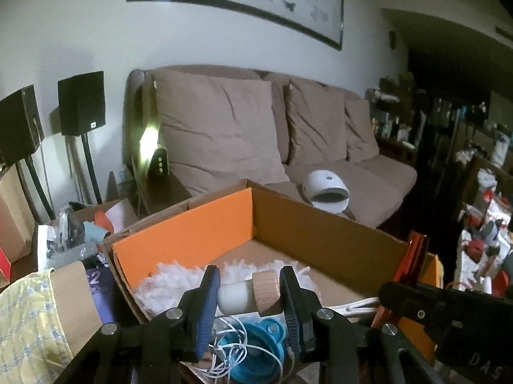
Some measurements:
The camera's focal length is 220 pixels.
What's the camera's distance to the wooden cap near (265, 282) (metres)?
Answer: The range from the camera to the wooden cap near (265, 282) is 0.102 m.
I'm curious how wide the wooden cap near (265, 282) is. I need it in metres.
Answer: A gripper closing on the wooden cap near (265, 282) needs an opening of about 0.012 m.
How far away does the orange-lined cardboard box near (245, 221) sit from the point where this was shot (metres)?
Answer: The camera sees the orange-lined cardboard box near (245, 221) at a depth of 0.367 m.
